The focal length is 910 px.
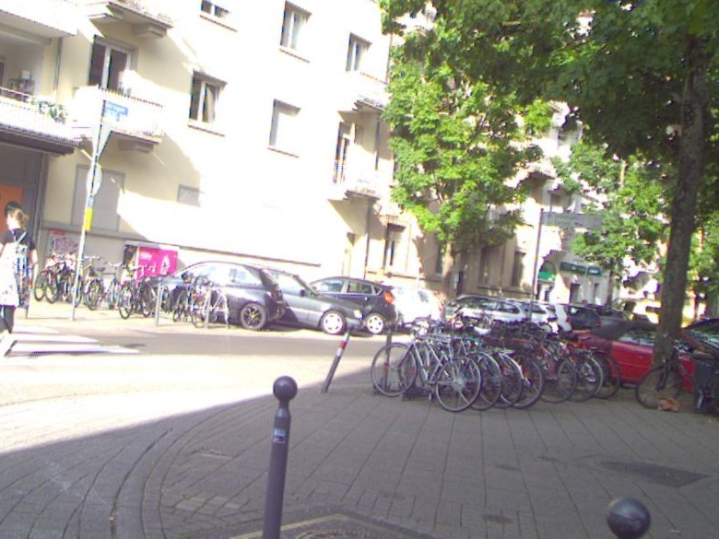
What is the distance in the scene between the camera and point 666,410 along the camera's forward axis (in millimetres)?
14119

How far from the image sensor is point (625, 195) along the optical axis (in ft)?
145

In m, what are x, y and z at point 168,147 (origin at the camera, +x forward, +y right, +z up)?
(26.51, -5.71, 3.48)

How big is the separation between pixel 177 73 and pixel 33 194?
20.7 ft

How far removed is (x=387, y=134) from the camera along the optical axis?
120 feet

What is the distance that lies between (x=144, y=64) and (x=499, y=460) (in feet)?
66.4

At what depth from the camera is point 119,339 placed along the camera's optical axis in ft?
47.2

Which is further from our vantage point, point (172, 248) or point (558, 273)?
point (558, 273)

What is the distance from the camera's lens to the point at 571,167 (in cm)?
4597

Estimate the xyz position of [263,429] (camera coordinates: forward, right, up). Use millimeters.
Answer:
(8084, -870, -1375)

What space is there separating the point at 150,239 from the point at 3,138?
7.10 meters

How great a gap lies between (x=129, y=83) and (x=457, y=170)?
34.6 feet

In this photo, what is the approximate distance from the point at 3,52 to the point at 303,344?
1141cm

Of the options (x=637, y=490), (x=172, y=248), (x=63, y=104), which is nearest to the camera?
(x=637, y=490)

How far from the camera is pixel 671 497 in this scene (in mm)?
7201

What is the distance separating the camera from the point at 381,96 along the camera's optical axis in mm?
34093

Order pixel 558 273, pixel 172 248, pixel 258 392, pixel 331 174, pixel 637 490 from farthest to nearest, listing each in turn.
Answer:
1. pixel 558 273
2. pixel 331 174
3. pixel 172 248
4. pixel 258 392
5. pixel 637 490

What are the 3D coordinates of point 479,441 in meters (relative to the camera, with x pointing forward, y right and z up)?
(8.86, 1.12, -1.58)

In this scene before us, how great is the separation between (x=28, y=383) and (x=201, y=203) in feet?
63.0

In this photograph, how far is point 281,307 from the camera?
21391 millimetres

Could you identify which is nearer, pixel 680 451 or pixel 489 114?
pixel 680 451

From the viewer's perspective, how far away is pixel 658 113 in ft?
55.7

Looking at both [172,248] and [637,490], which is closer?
[637,490]
